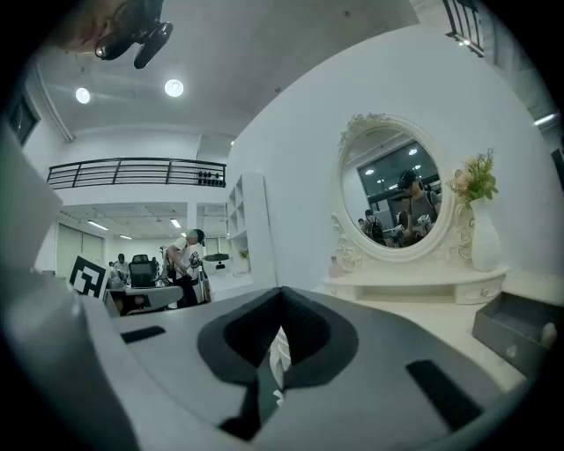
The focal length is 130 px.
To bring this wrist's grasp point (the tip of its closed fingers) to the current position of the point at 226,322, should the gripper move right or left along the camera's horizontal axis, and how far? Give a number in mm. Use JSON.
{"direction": "left", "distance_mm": 21}

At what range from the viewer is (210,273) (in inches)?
82.11

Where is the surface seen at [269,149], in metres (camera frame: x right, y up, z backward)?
(-0.135, 0.829, -1.363)

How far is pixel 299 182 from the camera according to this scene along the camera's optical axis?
0.967 metres

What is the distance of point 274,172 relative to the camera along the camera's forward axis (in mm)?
1262

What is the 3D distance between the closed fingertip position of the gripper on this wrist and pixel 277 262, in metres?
1.166

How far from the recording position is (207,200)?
2951 mm

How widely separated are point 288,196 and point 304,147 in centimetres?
40.4

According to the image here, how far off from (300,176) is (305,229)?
396 millimetres

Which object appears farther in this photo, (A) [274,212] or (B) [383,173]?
(A) [274,212]

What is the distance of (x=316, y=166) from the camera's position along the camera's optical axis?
0.820m

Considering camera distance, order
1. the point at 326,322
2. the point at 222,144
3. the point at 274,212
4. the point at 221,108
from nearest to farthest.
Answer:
the point at 326,322 < the point at 274,212 < the point at 221,108 < the point at 222,144

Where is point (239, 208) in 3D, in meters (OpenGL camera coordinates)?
(-0.475, 0.173, -1.454)

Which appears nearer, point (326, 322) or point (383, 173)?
point (326, 322)

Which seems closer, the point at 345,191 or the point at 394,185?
the point at 394,185

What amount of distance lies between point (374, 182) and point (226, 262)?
2359 mm

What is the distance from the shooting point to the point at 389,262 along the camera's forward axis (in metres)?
0.443

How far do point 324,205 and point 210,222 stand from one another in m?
4.290

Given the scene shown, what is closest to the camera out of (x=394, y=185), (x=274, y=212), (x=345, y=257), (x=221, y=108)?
(x=394, y=185)

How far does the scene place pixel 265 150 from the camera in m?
1.427

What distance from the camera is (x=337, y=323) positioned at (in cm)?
5.5

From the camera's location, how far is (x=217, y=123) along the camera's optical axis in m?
3.092

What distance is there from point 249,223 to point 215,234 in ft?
12.809

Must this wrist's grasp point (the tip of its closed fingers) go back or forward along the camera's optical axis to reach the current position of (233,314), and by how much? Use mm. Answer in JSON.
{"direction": "back", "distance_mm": 41}

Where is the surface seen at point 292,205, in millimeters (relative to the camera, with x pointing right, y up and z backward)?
(85, 142, -1041)

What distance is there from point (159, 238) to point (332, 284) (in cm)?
571.6

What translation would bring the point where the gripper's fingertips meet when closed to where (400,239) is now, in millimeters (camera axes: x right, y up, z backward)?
(501, -11, -333)
